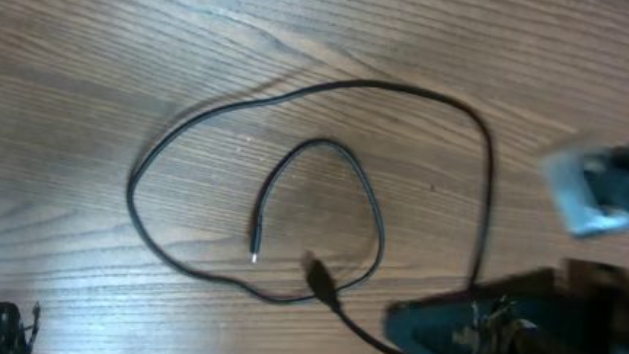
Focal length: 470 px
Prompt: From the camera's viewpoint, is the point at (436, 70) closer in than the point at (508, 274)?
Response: Yes

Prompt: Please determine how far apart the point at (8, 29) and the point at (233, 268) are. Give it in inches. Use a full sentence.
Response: Between the point at (8, 29) and the point at (233, 268), the distance is 9.3 inches.

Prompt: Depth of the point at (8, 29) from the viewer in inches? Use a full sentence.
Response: From the lens, the point at (8, 29) is about 10.6 inches away.

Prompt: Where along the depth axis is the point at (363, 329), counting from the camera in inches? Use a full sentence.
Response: The range from the camera to the point at (363, 329) is 18.0 inches.

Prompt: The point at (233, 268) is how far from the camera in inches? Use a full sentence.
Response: The photo places the point at (233, 268) at a depth of 15.1 inches.

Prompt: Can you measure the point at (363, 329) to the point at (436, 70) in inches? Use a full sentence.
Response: Measured point to point, the point at (363, 329) and the point at (436, 70) are 9.6 inches apart.

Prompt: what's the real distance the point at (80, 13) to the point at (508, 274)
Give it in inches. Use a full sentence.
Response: The point at (80, 13) and the point at (508, 274) are 18.0 inches apart.

